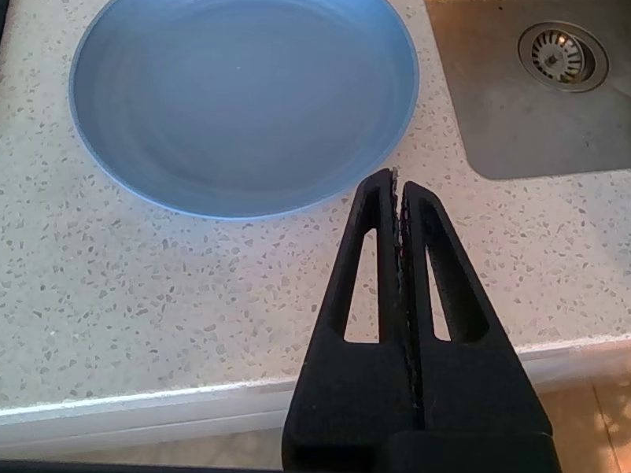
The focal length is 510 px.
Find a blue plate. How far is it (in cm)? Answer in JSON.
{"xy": [244, 79], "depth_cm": 31.0}
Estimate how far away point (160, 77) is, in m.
0.303
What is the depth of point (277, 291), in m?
0.254
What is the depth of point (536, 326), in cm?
25.8
